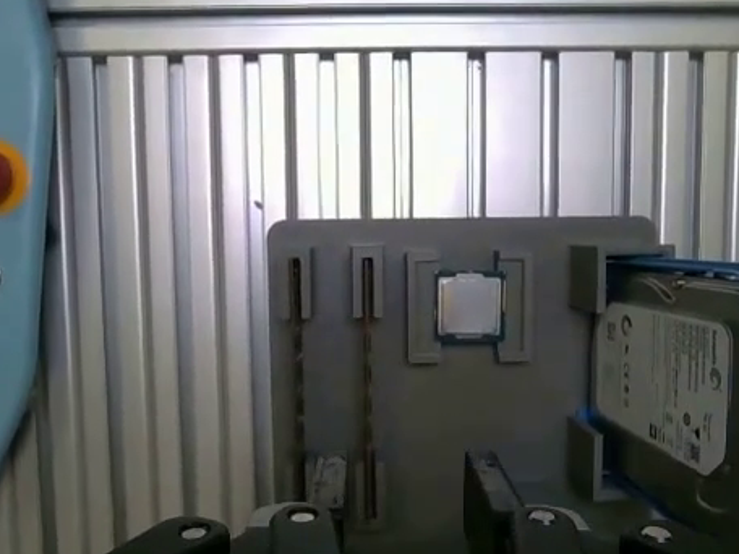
real distance the ram at (367,383) to the grey tray at (326,261): 6.8 cm
the surface at (568,148) ↔ the surface at (595,98) distance: 3.0 cm
true distance the small square processor at (464,305) to the surface at (279,436): 12.1 cm
measured depth of the ram at (367,383): 33.8 cm
distance from the surface at (623,146) to the surface at (208,302): 24.0 cm
3D dist the surface at (493,394) to the surface at (563,540): 24.5 cm
the small square processor at (464,305) depth from viewpoint: 33.0 cm
sensor-to-grey tray at (326,261) distance: 33.6 cm
